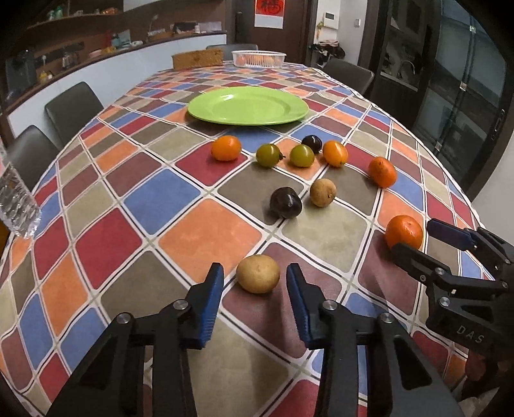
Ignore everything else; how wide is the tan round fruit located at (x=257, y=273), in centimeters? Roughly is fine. Approximately 3 cm.
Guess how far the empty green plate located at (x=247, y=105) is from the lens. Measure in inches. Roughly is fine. Estimated at 13 in.
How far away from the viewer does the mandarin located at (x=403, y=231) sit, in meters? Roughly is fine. About 0.13 m from the camera.
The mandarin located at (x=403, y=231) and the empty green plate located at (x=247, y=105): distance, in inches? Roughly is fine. Straight line: 13 in.
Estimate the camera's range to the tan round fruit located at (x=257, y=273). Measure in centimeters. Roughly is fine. Close to 12 cm.
